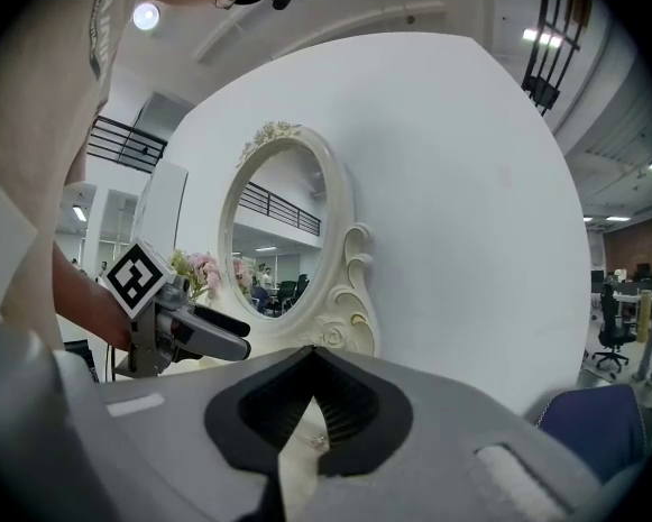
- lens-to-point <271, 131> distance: 46.7 cm
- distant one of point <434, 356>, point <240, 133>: point <240, 133>
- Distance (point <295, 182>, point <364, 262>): 34.5 cm
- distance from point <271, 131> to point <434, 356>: 75.7 cm
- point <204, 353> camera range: 14.1 cm
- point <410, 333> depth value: 31.7 cm
